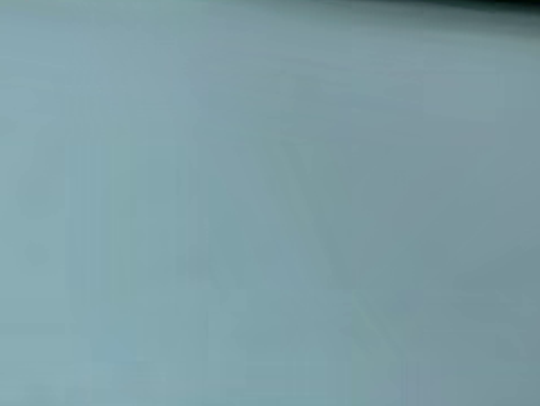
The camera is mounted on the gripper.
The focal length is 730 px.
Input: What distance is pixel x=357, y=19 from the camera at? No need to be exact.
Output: 623 mm.
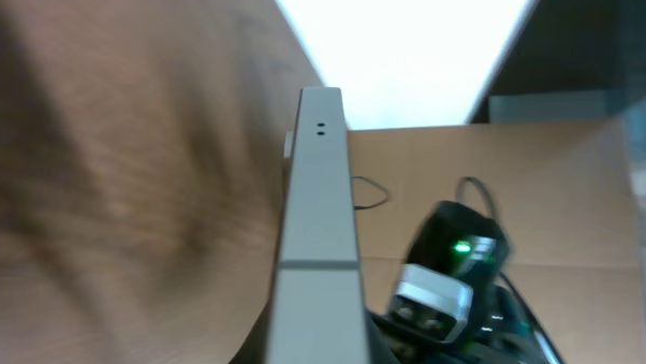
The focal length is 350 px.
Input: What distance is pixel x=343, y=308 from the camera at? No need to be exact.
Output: 72 mm.
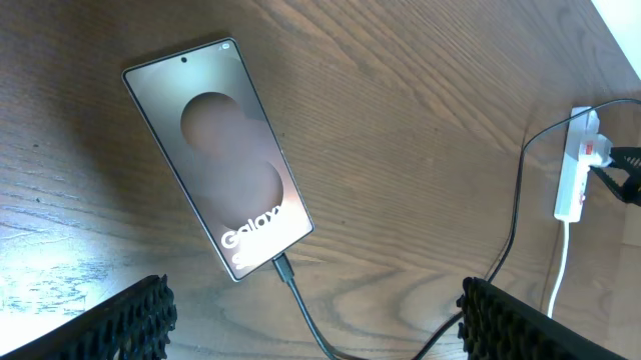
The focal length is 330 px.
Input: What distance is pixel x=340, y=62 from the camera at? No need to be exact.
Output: 293 mm.
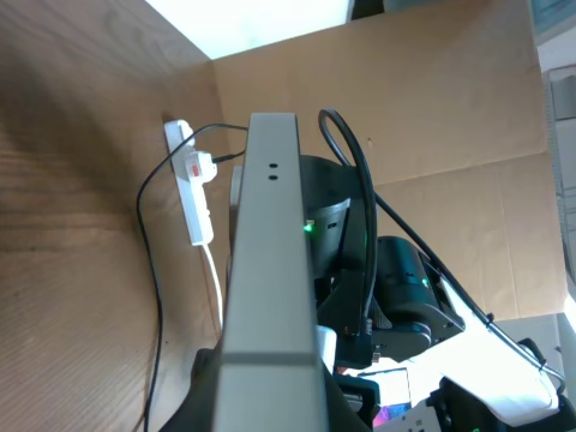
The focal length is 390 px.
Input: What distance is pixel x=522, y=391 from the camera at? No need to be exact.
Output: 330 mm.
